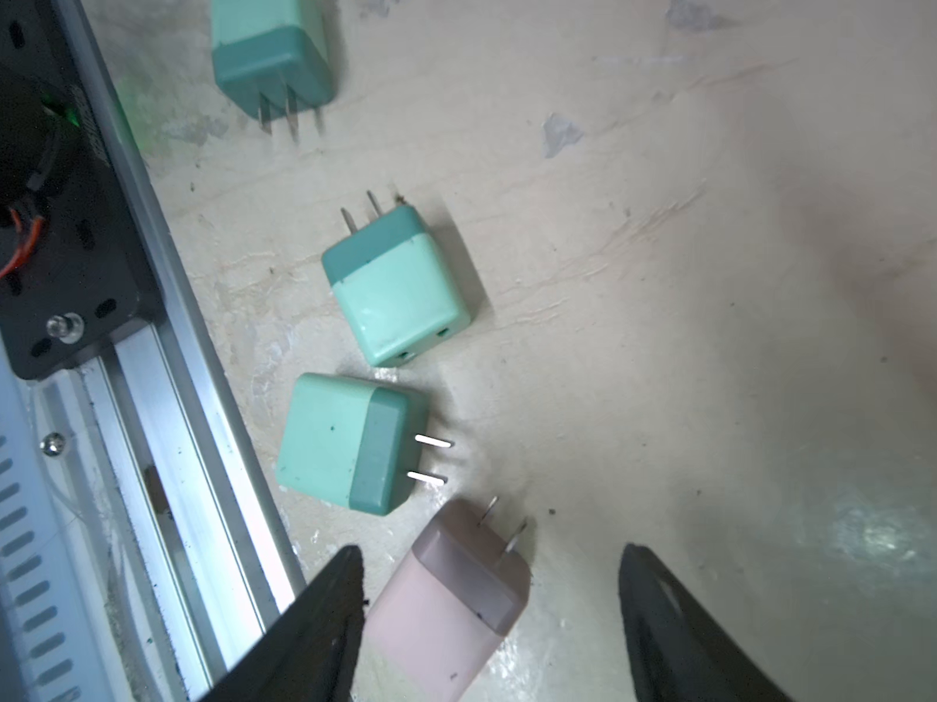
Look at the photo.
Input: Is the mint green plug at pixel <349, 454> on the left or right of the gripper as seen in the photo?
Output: Left
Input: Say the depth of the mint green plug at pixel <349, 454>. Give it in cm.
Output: About 14 centimeters
